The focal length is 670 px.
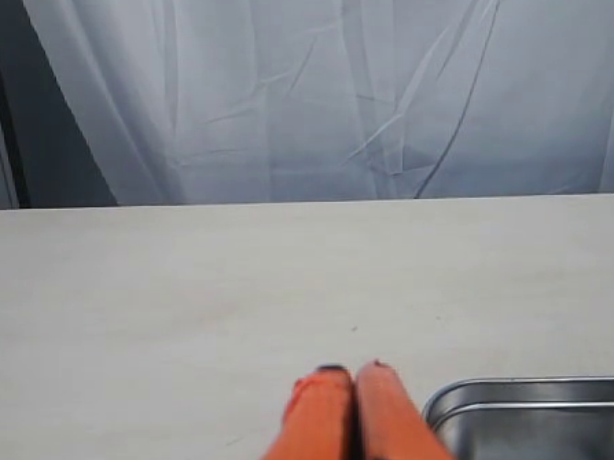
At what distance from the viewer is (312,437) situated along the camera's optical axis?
9.0 cm

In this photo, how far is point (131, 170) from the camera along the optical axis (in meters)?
0.80

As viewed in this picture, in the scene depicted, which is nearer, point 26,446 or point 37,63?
point 26,446

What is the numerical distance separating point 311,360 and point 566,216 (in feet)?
1.12

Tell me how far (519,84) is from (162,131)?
0.40 metres

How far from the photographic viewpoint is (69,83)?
0.77 metres

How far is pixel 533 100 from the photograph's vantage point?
75.1cm

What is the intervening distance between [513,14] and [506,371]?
0.43 meters

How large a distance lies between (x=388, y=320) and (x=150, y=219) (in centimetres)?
27.4

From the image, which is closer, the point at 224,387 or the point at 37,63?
the point at 224,387

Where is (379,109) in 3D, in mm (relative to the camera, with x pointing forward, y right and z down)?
(752, 81, -135)

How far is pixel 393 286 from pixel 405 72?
0.29 m

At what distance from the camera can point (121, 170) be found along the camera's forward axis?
31.77 inches

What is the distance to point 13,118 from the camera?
1.05 metres

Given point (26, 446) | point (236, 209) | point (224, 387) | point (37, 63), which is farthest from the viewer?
point (37, 63)

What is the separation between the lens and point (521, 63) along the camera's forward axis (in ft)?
2.40

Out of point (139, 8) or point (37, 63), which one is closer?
point (139, 8)

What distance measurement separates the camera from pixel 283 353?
465mm

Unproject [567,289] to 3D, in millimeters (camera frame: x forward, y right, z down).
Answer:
(535, 210, 48)

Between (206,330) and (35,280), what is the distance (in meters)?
0.16

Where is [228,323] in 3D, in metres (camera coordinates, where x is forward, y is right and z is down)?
(0.498, -0.057, 0.068)

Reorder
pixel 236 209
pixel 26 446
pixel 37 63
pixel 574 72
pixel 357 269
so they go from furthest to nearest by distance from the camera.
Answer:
pixel 37 63 > pixel 574 72 > pixel 236 209 > pixel 357 269 > pixel 26 446

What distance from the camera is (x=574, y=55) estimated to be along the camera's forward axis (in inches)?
28.71
